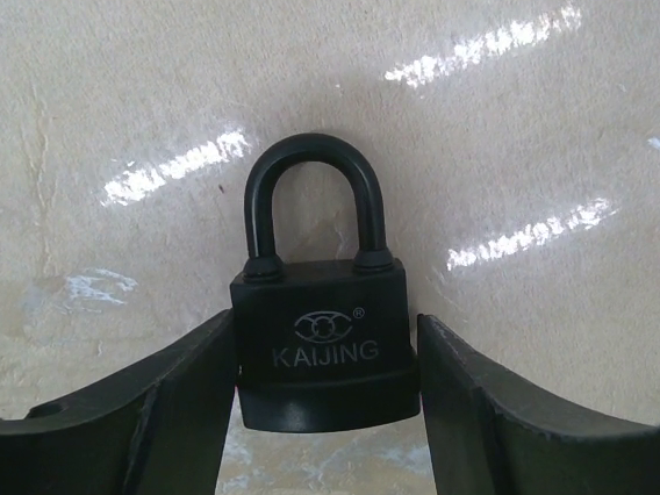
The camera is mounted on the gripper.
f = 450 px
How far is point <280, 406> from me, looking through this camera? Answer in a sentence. It's about 133 millimeters away.
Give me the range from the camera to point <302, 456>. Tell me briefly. 176 millimeters or so.
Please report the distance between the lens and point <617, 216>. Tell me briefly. Looks like 142 millimeters.
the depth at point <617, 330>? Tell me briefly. Depth: 153 millimeters.
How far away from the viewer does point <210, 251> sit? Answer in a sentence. It's 155 millimeters away.
